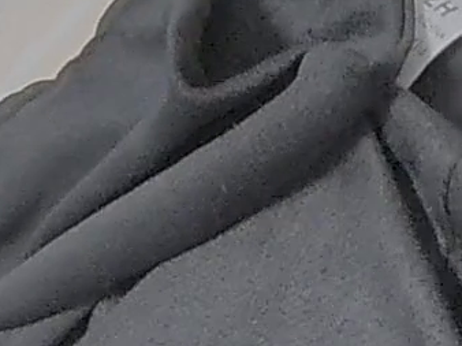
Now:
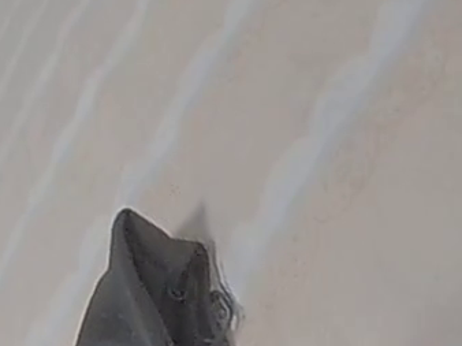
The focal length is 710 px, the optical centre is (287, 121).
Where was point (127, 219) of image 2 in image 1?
out of view
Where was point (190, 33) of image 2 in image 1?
out of view
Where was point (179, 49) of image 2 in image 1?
out of view
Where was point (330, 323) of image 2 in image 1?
out of view
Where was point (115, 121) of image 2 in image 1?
out of view
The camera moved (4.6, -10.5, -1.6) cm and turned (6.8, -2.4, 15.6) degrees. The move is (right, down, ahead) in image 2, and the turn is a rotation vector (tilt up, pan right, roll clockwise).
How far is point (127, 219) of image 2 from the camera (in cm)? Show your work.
Same point in image 1: out of view, so can't triangulate
Estimated depth ≈ 21.1 cm
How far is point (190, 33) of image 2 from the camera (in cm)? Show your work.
Same point in image 1: out of view, so can't triangulate
Estimated depth ≈ 27.2 cm
